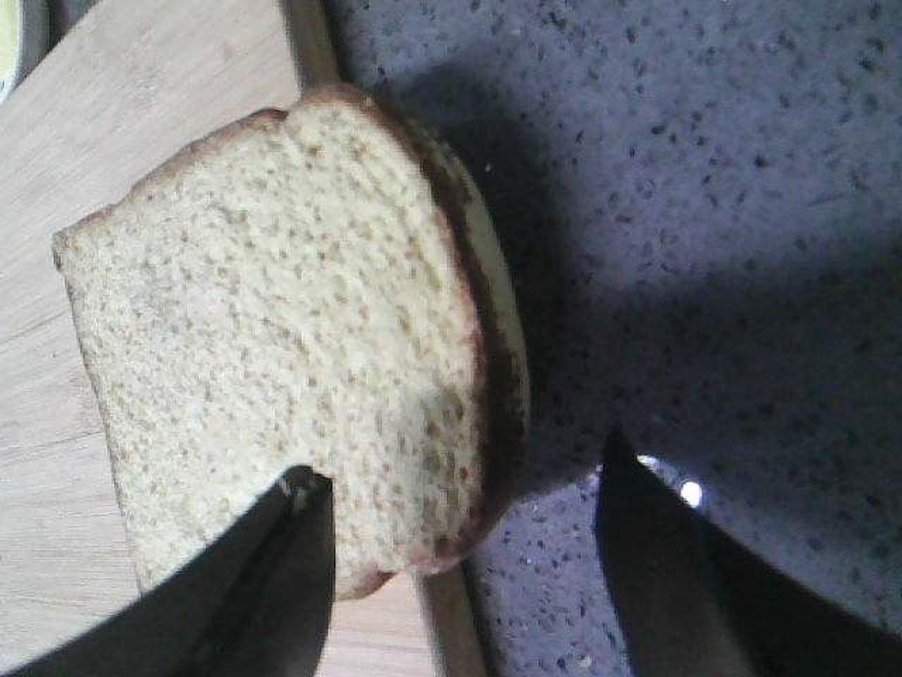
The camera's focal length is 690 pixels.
Tell me the x, y, z offset in centimetres from the gripper's fingertips to the bread, along camera axes x right, y down, z forward. (-3.7, -3.7, 3.7)
